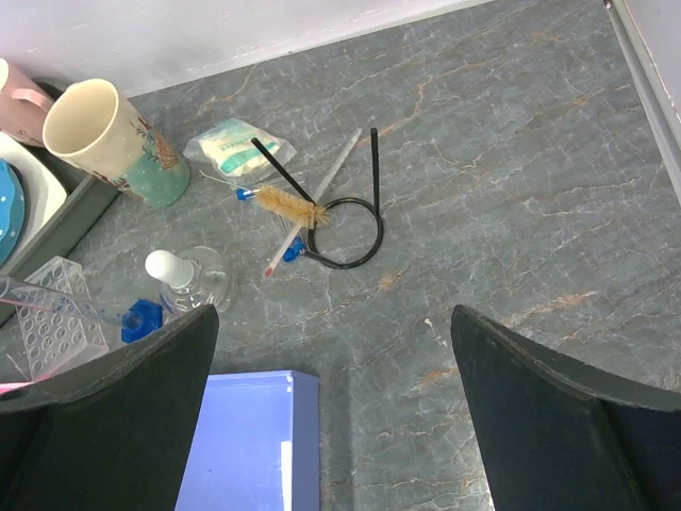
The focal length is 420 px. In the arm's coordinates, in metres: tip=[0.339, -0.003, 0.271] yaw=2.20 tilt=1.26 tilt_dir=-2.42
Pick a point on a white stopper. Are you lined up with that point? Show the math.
White stopper: pixel (168, 268)
Spot straight below the gripper: (415, 381)
Offset right in the picture ≈ -0.202 m
Offset up in the picture ≈ 0.096 m
Picture right, in the arm's axes = (cos(yaw), sin(yaw)) = (cos(2.20), sin(2.20)) = (-0.589, 0.808)
Picture up, in the arm's axes = (-sin(yaw), cos(yaw)) = (-0.808, -0.589)
Move = offset right × picture right + offset up × picture up = -0.202 × (-0.589, 0.808) + 0.096 × (-0.808, -0.589) = (0.041, -0.220) m
New position = tip + move = (0.339, -0.003) + (0.041, -0.220) = (0.380, -0.223) m
Distance to move = √(0.041² + (-0.220)²) = 0.224 m
Lined up (within 0.02 m)? 0.224 ≥ 0.02, so no
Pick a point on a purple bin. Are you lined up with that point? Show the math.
Purple bin: pixel (253, 455)
Spot straight below the gripper: (415, 381)
Offset right in the picture ≈ -0.156 m
Offset up in the picture ≈ -0.062 m
Picture right, in the arm's axes = (cos(yaw), sin(yaw)) = (cos(2.20), sin(2.20)) = (-0.589, 0.808)
Picture up, in the arm's axes = (-sin(yaw), cos(yaw)) = (-0.808, -0.589)
Move = offset right × picture right + offset up × picture up = -0.156 × (-0.589, 0.808) + (-0.062) × (-0.808, -0.589) = (0.142, -0.090) m
New position = tip + move = (0.339, -0.003) + (0.142, -0.090) = (0.481, -0.093) m
Distance to move = √(0.142² + (-0.090)²) = 0.168 m
Lined up (within 0.02 m)? 0.168 ≥ 0.02, so no
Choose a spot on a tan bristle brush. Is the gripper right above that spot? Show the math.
Tan bristle brush: pixel (303, 212)
Spot straight below the gripper: (415, 381)
Offset right in the picture ≈ -0.096 m
Offset up in the picture ≈ 0.166 m
Picture right, in the arm's axes = (cos(yaw), sin(yaw)) = (cos(2.20), sin(2.20)) = (-0.589, 0.808)
Picture up, in the arm's axes = (-sin(yaw), cos(yaw)) = (-0.808, -0.589)
Move = offset right × picture right + offset up × picture up = -0.096 × (-0.589, 0.808) + 0.166 × (-0.808, -0.589) = (-0.078, -0.175) m
New position = tip + move = (0.339, -0.003) + (-0.078, -0.175) = (0.261, -0.178) m
Distance to move = √((-0.078)² + (-0.175)²) = 0.192 m
Lined up (within 0.02 m)? 0.192 ≥ 0.02, so no
